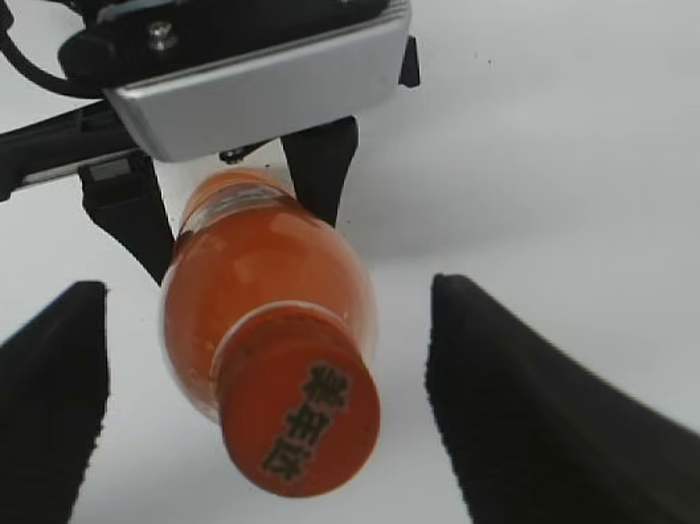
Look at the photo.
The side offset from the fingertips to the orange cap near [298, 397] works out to 0.4 centimeters right.
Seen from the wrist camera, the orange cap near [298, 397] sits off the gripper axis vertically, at 0.8 centimeters down.
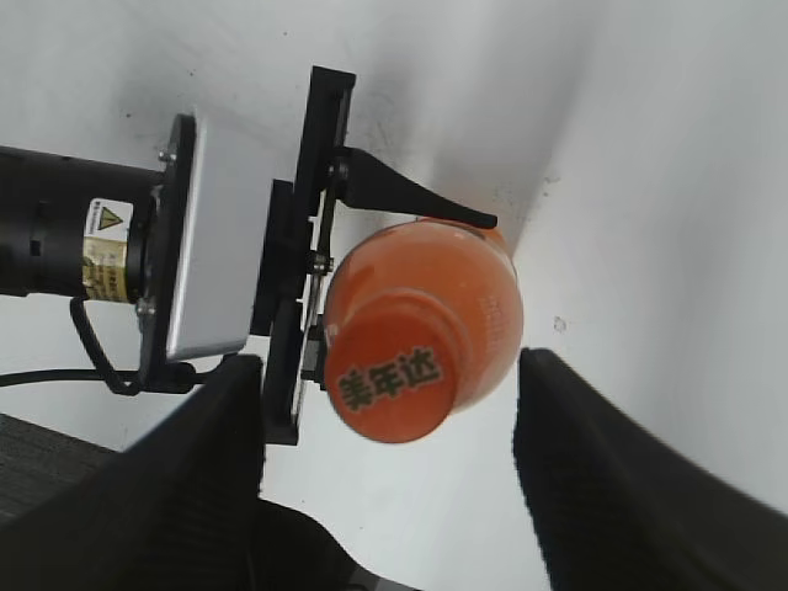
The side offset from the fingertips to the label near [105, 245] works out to 10.5 centimeters left.
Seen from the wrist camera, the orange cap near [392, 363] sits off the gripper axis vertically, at 0.5 centimeters up.
